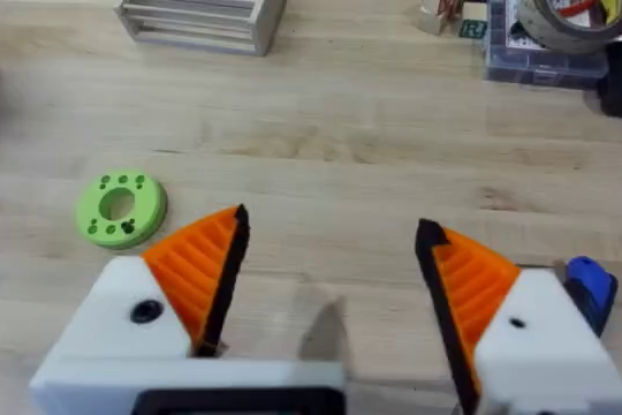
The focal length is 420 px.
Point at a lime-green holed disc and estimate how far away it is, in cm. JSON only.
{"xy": [114, 232], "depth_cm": 42.7}
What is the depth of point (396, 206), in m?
0.445
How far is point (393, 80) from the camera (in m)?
0.514
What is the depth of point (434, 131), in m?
0.481
